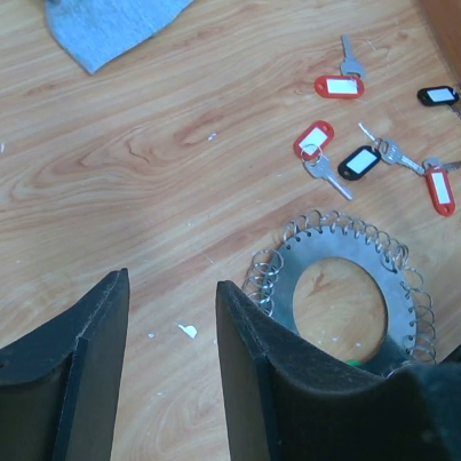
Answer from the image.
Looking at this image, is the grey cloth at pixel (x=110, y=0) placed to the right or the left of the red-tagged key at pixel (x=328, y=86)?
Left.
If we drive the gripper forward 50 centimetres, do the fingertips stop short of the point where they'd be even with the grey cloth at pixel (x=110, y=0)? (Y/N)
N.
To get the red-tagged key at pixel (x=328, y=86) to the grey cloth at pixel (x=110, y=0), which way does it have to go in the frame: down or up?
Up.
